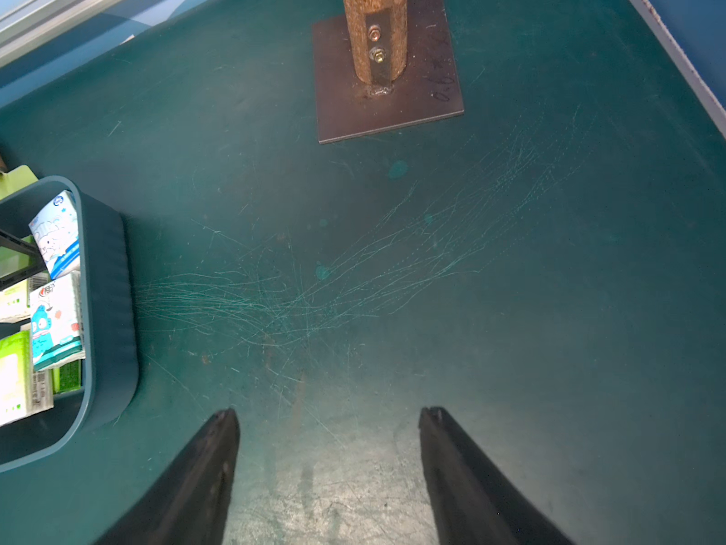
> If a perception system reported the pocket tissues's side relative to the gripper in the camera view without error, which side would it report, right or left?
left
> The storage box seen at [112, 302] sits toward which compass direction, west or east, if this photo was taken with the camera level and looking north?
west
